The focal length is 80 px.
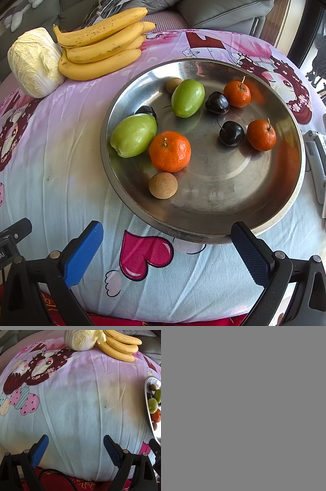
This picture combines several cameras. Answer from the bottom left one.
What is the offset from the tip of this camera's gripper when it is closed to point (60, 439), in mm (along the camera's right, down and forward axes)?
(-34, 18, 18)

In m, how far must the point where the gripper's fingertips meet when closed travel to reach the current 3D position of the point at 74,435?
0.022

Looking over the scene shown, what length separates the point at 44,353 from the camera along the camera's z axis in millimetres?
219

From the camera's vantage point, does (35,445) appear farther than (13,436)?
No

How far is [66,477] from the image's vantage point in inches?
4.26

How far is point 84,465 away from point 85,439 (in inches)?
2.33

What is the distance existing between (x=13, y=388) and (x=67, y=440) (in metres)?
0.269

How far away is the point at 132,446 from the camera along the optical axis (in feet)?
0.438

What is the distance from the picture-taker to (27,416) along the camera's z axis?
0.162 m

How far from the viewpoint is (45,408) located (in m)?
0.166

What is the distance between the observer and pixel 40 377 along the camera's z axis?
0.635 ft

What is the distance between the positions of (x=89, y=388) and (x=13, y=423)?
0.778 ft

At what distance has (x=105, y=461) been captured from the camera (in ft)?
0.424

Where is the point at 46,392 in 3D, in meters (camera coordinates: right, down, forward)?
(-0.085, -0.049, 0.178)

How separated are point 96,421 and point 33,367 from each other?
0.284 meters

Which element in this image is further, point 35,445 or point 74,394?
point 74,394

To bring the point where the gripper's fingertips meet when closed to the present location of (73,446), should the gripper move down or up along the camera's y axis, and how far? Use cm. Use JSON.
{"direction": "down", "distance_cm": 3.0}

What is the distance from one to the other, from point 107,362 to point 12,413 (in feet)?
1.116

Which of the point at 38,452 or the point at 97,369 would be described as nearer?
the point at 38,452

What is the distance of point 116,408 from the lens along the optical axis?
161 millimetres

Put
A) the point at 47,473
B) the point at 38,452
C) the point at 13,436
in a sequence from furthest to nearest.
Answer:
the point at 13,436 → the point at 47,473 → the point at 38,452

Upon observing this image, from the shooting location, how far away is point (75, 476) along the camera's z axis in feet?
0.402

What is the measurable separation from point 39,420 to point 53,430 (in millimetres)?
45

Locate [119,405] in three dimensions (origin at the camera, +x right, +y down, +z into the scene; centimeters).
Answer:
(9.1, -1.4, 16.4)

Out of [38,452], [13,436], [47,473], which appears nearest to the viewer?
[38,452]

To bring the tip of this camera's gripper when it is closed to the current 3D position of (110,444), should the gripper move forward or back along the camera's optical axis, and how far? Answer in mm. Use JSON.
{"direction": "back", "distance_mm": 41}

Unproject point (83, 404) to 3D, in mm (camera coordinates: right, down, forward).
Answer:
(6, -12, 166)
